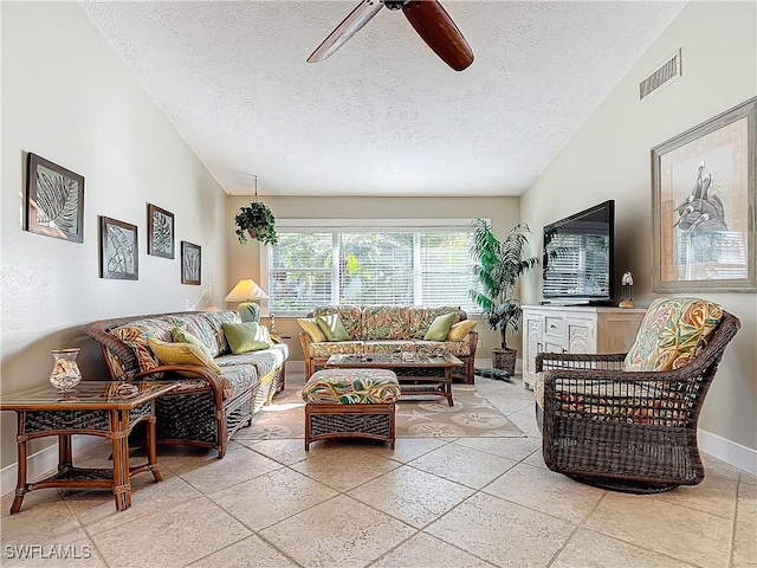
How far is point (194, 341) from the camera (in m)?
2.988
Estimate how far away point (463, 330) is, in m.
5.137
